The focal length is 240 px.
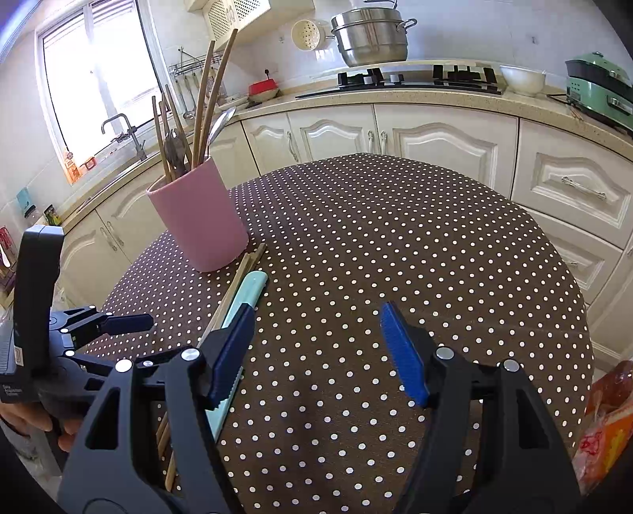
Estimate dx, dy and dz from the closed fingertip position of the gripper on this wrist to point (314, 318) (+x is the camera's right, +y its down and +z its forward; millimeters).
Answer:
(-3, 21, 56)

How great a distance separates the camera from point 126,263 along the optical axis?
0.931m

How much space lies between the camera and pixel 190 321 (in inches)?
8.04

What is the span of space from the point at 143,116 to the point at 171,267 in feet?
5.573

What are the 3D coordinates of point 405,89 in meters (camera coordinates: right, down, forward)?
(0.241, -0.428, 0.542)

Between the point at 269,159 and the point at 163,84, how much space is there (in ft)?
3.599

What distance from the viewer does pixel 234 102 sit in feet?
4.549

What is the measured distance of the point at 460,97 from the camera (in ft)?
1.372

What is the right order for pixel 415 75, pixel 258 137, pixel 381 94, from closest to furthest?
pixel 381 94 → pixel 415 75 → pixel 258 137

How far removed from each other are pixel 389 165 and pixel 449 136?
0.308 metres

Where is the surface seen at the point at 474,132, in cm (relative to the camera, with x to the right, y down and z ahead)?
(37.8, -27.1, 45.6)

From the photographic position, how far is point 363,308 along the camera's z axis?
18.1 cm

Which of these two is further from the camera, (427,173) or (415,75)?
(415,75)

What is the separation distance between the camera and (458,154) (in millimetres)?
527

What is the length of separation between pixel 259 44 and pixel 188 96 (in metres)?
0.668

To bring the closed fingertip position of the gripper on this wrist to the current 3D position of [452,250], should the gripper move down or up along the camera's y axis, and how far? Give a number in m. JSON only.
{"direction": "up", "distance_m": 0.031}

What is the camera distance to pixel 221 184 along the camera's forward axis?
23.1cm

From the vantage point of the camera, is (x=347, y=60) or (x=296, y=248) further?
(x=347, y=60)

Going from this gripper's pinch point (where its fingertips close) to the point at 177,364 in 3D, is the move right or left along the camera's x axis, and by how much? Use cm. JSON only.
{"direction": "left", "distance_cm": 4.8}

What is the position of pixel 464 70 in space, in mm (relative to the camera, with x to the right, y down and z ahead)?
(477, -564, 532)

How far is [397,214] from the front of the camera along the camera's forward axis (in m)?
0.258

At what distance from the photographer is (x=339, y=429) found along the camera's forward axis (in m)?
0.116

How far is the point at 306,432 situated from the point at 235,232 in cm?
20.5

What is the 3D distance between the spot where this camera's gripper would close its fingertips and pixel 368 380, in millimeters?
61

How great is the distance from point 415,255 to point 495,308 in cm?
8.8

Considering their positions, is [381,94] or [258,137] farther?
[258,137]

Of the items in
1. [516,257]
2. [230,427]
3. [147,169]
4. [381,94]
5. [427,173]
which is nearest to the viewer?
[230,427]
